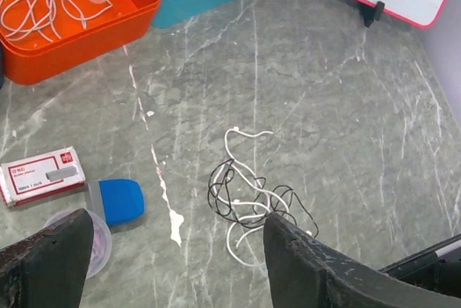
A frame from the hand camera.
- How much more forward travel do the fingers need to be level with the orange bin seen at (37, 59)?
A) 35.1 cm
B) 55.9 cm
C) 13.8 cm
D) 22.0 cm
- D
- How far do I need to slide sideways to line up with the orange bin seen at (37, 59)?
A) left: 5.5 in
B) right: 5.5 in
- A
